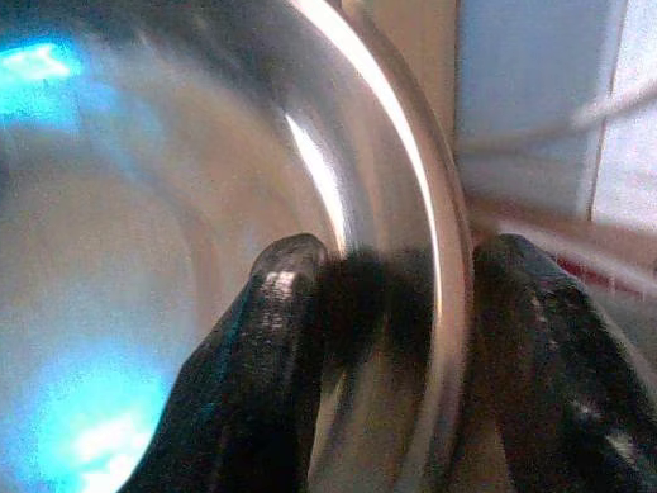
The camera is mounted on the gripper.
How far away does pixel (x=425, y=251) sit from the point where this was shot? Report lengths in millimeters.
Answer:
84 mm
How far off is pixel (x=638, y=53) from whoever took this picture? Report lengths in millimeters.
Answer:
327 mm
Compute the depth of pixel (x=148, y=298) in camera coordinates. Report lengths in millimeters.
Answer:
120 mm
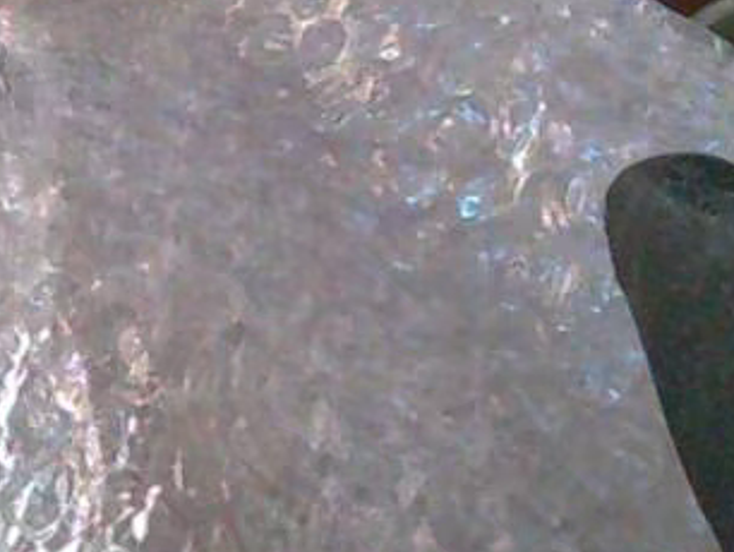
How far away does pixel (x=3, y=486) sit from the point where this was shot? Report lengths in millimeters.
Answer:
124 mm
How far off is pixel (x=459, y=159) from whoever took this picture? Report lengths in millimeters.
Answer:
152 mm
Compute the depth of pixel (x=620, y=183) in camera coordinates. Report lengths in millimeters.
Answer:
102 mm
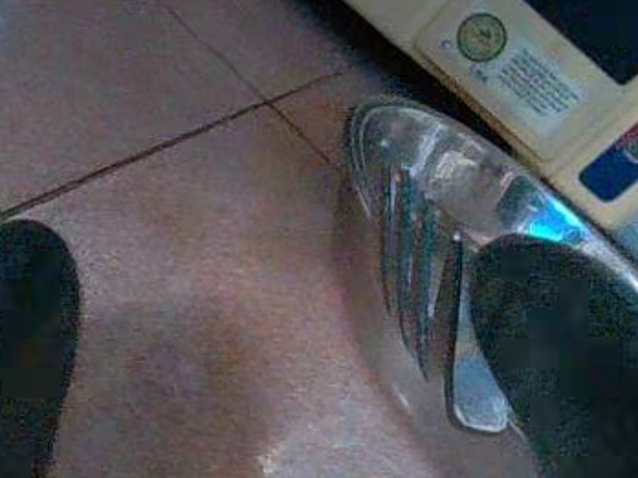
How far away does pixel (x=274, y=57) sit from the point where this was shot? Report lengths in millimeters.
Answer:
264 mm
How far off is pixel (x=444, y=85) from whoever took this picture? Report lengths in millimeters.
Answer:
317 mm
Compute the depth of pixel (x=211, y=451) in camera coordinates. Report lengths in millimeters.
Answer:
126 mm
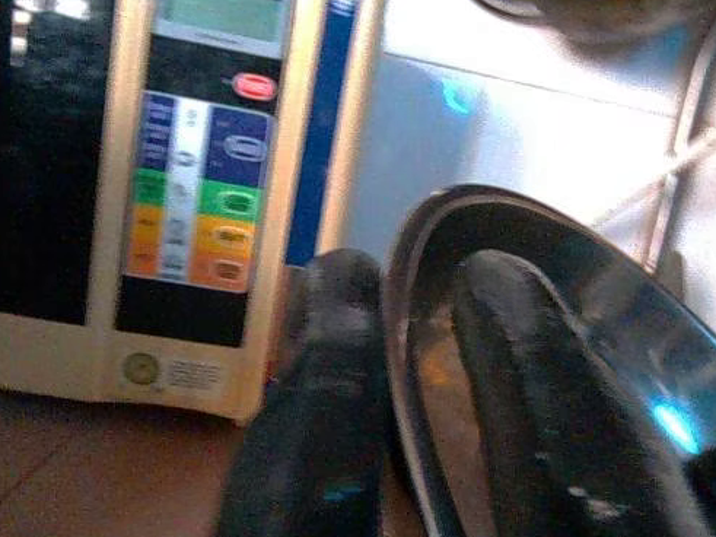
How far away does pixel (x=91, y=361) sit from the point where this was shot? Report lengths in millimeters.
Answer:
329 mm
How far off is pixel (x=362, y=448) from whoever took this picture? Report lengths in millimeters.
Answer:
61 mm
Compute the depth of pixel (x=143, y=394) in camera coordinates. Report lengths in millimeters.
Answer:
333 mm
